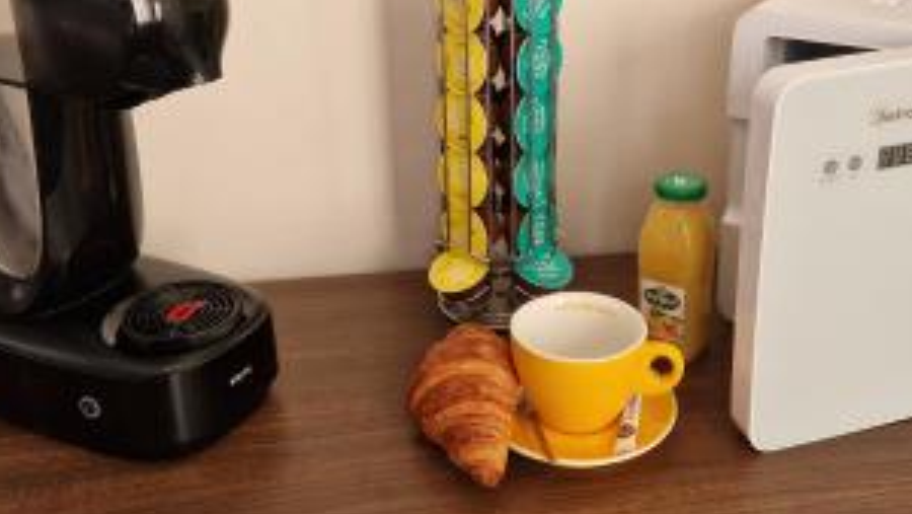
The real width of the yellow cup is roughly 0.085 meters.
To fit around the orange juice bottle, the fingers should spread 0.052 meters.
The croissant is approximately 0.068 meters in width.
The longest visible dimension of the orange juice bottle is 0.130 meters.
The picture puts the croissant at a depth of 0.784 meters.
